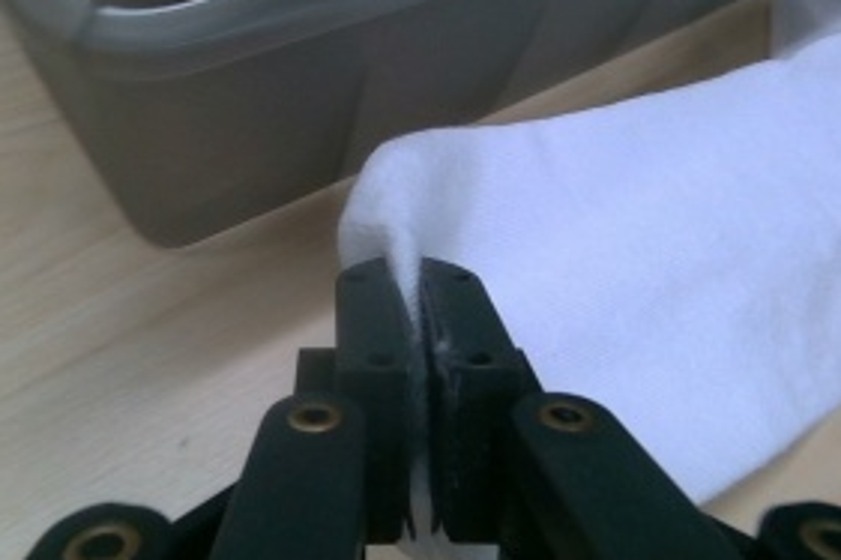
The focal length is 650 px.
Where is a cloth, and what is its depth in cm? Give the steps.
Pixel: (713, 232)
Edges: (661, 95), (796, 434)
Size in the image = √((796 − 661)² + (434 − 95)²) = 365 px
Actual size ≈ 8.8 cm
Distance from the camera = focal length × actual size / size in the image = 650 × 8.8 / 365 = 15.7 cm
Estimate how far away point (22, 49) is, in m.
0.197
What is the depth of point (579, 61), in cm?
21.6
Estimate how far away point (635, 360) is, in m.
0.132
